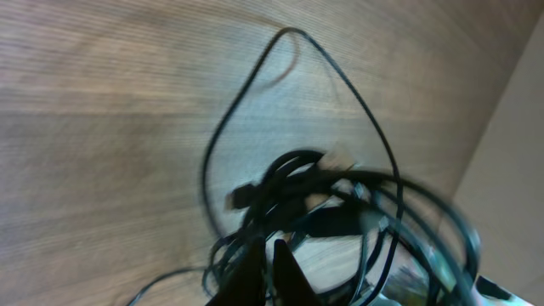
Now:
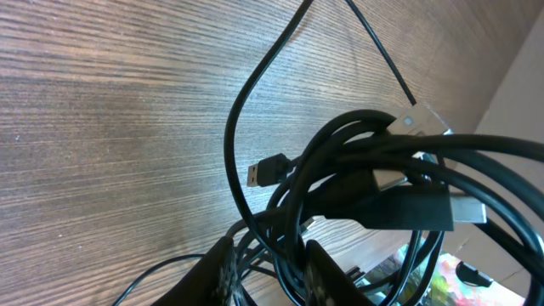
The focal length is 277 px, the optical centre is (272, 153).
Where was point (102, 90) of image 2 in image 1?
[114, 119]
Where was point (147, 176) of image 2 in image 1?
[153, 192]
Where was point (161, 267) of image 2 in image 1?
[168, 276]
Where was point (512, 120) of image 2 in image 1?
[516, 128]
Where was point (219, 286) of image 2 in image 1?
on the gripper
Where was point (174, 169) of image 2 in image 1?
[177, 185]
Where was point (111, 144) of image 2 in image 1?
[122, 165]
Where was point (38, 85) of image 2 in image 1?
[63, 118]
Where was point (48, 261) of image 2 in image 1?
[68, 268]
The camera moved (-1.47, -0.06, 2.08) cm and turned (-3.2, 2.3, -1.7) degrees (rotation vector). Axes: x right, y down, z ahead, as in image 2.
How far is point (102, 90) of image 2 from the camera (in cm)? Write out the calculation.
In image 1: (114, 119)
Lens distortion: small
With the camera's turn undone = (114, 119) rotated by (3.2, -2.3, 1.7) degrees = (99, 97)
Parallax in y = 97 - 90 = 7 px, too small to triangulate
Depth by eye ≈ 13.9 cm
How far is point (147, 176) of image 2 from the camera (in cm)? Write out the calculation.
In image 1: (153, 192)
Lens distortion: small
With the camera's turn undone = (153, 192) rotated by (3.2, -2.3, 1.7) degrees = (139, 173)
Parallax in x = 139 - 147 = -8 px, too small to triangulate
Depth by eye ≈ 17.5 cm
